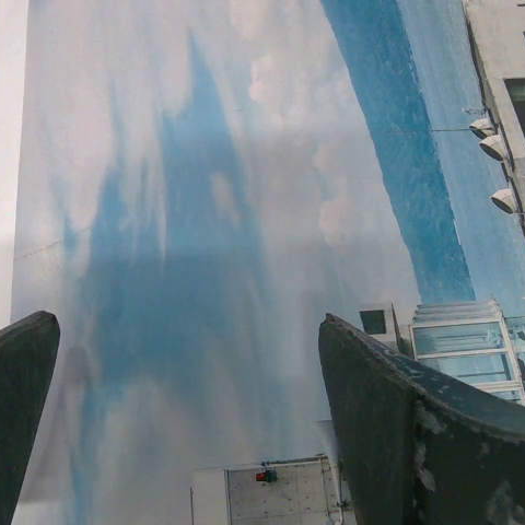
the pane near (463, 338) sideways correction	10 cm right.
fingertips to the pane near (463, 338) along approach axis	1 cm.
